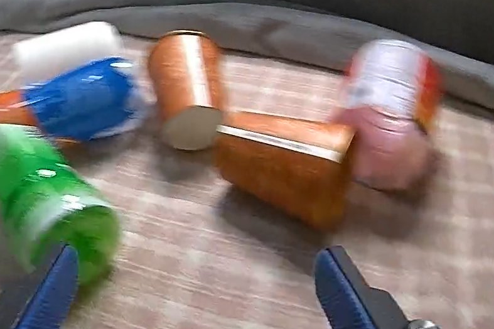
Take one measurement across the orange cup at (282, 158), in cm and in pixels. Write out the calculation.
Actual size ≈ 5.6 cm
Edges: (276, 206), (288, 117)
Size in pixels = √((288 - 276)² + (206 - 117)²) = 90 px
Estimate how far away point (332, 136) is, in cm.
21.6
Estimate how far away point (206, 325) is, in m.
0.20
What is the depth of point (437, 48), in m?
0.33
